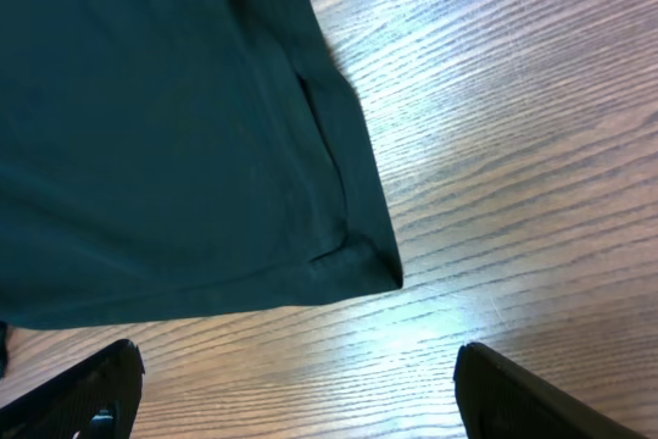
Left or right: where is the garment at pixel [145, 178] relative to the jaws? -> left
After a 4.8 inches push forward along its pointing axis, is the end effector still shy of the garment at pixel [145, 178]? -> yes
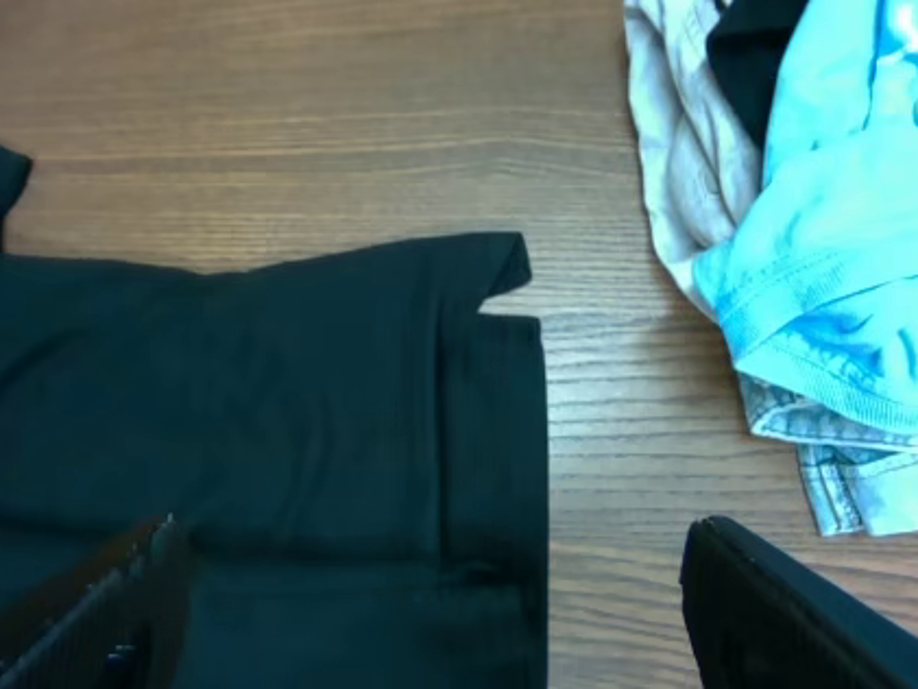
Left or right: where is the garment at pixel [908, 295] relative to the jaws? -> right
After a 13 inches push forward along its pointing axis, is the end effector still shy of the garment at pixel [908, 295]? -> no
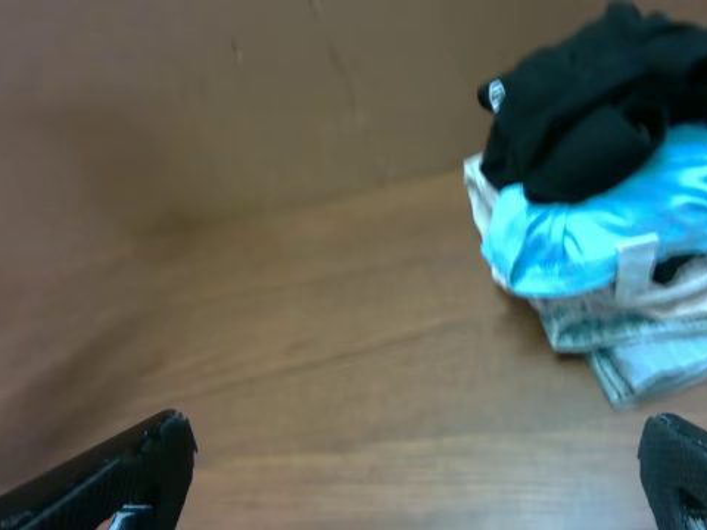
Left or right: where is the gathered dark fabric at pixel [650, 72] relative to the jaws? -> right
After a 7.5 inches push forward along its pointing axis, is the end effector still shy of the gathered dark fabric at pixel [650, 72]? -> yes
